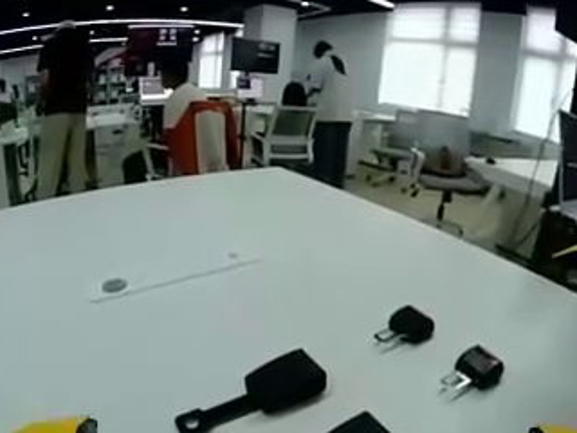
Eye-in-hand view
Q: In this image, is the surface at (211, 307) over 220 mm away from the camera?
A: yes
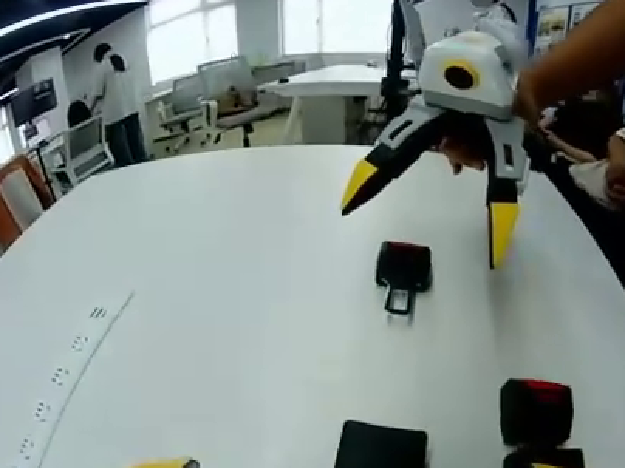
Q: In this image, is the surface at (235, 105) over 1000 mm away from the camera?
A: yes
